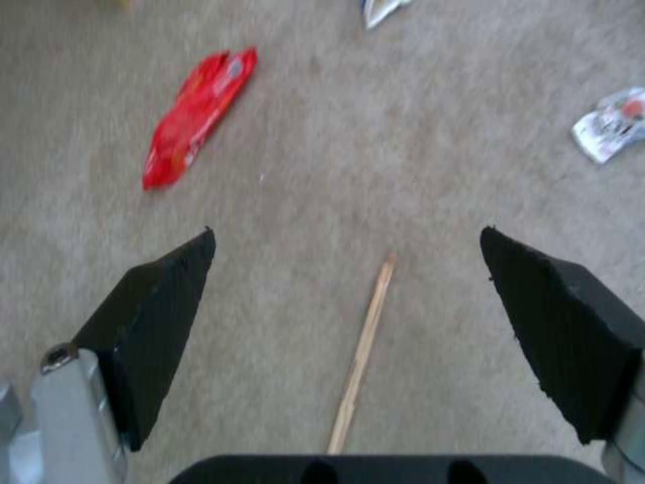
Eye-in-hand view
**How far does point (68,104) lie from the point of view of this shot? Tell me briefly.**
Point (68,104) sits about 543 millimetres away.

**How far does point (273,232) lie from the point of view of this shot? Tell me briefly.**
Point (273,232) sits about 420 millimetres away.

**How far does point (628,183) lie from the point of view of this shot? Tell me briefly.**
Point (628,183) sits about 357 millimetres away.

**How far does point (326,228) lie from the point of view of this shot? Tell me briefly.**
Point (326,228) sits about 409 millimetres away.

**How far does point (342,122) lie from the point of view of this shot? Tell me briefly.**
Point (342,122) sits about 442 millimetres away.

